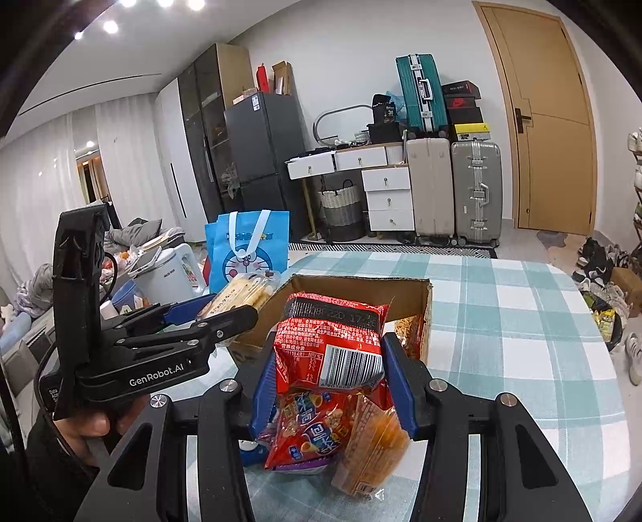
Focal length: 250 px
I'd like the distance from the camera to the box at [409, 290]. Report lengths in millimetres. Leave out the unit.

318

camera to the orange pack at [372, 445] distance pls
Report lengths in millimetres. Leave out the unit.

150

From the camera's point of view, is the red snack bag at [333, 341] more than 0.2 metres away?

Nope.

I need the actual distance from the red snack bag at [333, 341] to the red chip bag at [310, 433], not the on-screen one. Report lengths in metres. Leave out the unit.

0.116

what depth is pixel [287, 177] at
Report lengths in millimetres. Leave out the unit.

2213

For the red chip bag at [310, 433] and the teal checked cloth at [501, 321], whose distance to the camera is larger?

teal checked cloth

